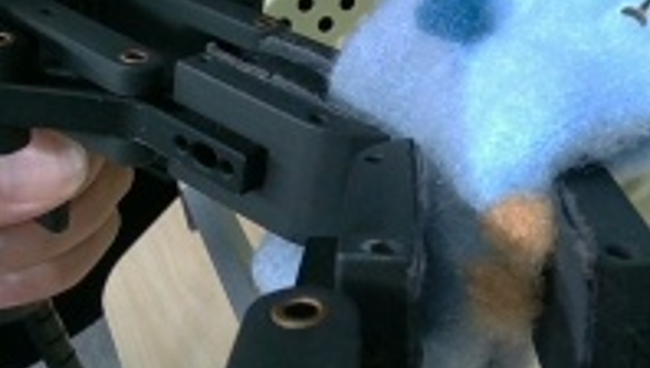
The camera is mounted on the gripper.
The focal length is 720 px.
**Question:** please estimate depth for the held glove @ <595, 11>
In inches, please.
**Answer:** 3.5 in.

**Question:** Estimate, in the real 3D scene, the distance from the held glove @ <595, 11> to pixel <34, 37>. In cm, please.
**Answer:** 10.0 cm.

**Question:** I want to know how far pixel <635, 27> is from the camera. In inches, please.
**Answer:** 3.3 in.

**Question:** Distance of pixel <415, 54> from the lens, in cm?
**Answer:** 12.2 cm.

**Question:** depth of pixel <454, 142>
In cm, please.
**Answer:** 9.6 cm.

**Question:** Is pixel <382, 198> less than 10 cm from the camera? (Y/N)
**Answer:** Y.

